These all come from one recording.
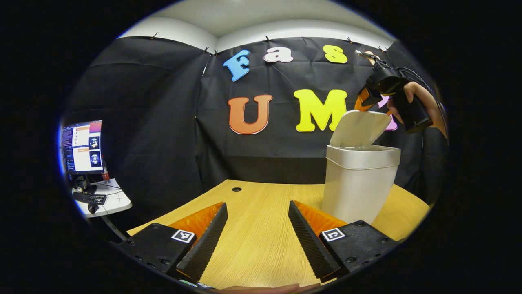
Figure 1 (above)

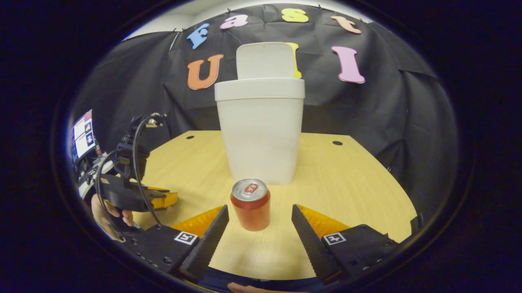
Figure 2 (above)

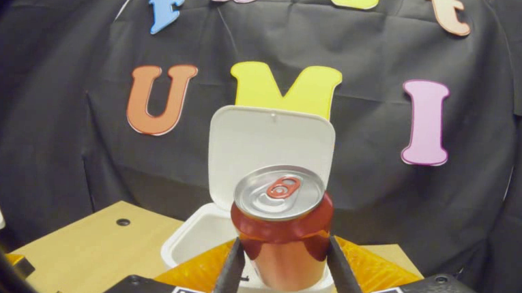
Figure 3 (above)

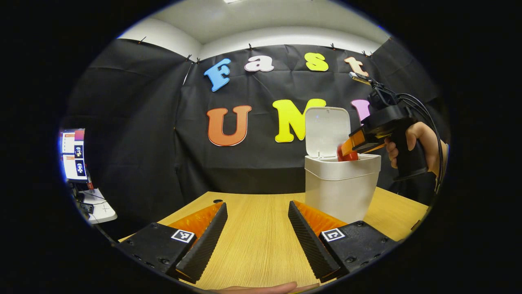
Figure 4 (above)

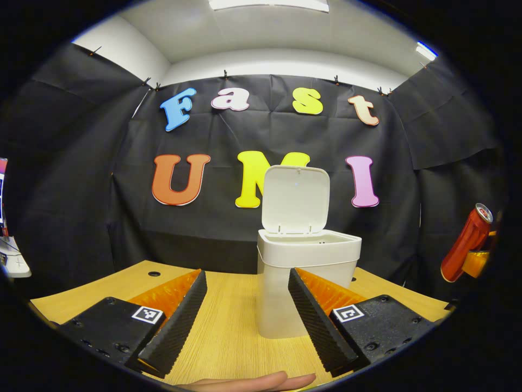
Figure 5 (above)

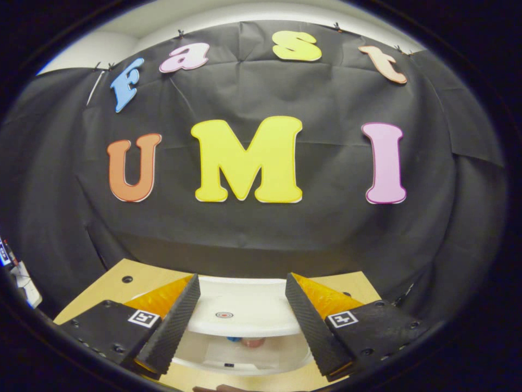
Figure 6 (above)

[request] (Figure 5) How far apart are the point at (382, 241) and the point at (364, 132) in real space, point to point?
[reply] 64.6 cm
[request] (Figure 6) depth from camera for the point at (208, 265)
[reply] 61.8 cm
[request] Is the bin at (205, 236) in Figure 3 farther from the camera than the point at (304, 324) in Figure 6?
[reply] Yes
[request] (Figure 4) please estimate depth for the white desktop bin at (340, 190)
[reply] 24.6 cm
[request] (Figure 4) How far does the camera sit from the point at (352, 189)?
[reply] 24.1 cm
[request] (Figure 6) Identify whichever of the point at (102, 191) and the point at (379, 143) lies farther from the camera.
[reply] The point at (102, 191)
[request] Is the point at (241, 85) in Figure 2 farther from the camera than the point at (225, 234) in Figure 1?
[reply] No
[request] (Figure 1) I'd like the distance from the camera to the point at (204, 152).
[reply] 83.6 cm
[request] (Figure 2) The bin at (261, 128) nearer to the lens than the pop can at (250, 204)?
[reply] No
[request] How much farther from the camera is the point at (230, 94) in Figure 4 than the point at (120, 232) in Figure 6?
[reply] 18.9 cm
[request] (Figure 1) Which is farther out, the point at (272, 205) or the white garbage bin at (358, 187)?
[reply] The point at (272, 205)
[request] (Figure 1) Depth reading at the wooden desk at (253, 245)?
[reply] 25.9 cm
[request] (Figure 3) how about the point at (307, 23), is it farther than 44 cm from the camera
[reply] Yes
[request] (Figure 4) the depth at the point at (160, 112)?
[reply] 64.8 cm
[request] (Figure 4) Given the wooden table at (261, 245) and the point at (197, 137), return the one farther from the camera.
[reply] The point at (197, 137)
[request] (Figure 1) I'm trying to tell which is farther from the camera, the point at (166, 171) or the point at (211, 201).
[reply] The point at (166, 171)
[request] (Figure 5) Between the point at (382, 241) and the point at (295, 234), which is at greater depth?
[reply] The point at (382, 241)
